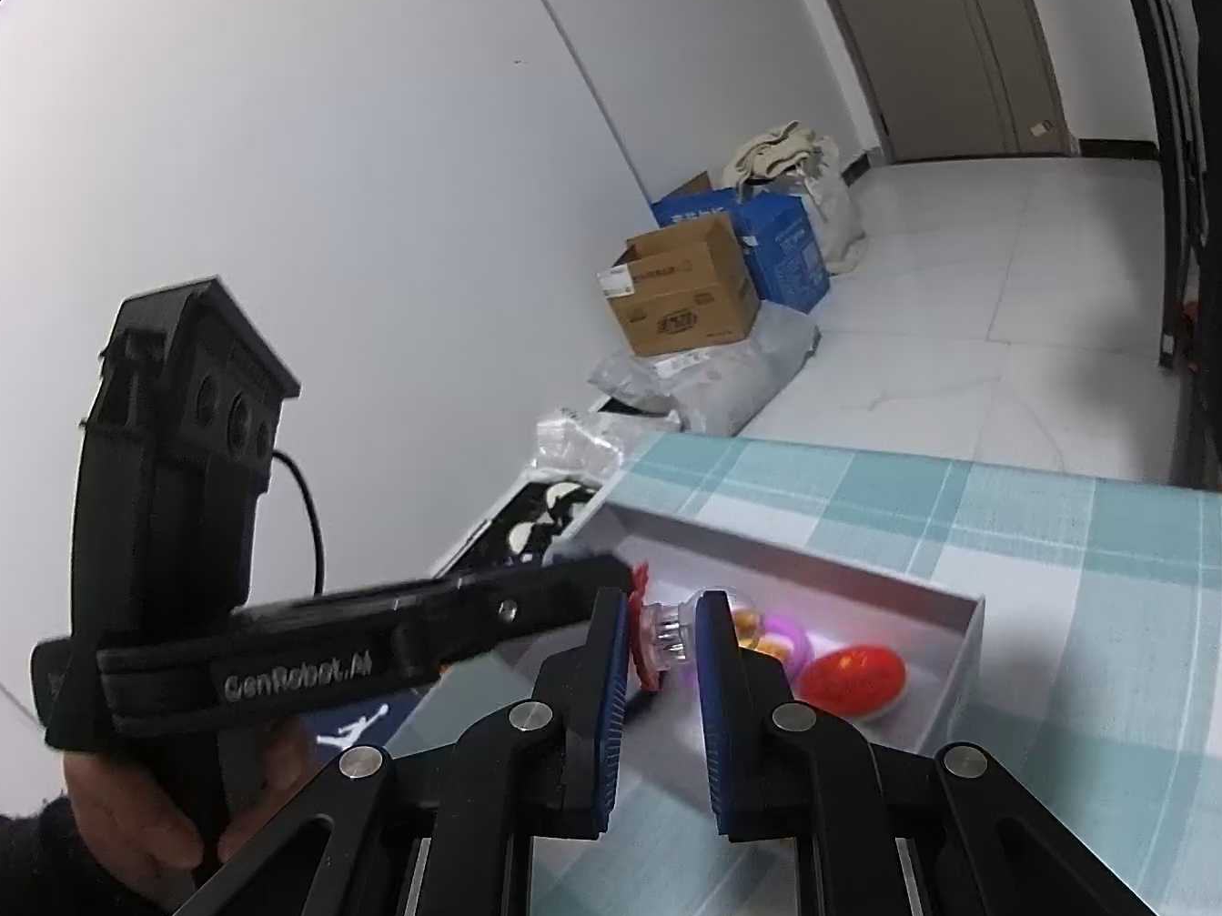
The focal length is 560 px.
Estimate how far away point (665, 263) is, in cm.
104.3
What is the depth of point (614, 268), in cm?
108.5
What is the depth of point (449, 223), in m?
0.930
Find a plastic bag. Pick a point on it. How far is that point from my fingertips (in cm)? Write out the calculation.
Where the fingertips would meet: pixel (668, 615), depth ≈ 12.9 cm
Plastic bag: pixel (717, 389), depth ≈ 104.3 cm
Ahead = object depth − fingertip depth = 104.3 − 12.9 = 91.4 cm
Right of the fingertips ≈ 10.0 cm
Down from the fingertips ≈ -17.0 cm
Straight-line distance = √(ahead² + right² + down²) = √(91.4² + 10.0² + (-17.0)²) = 93.5 cm
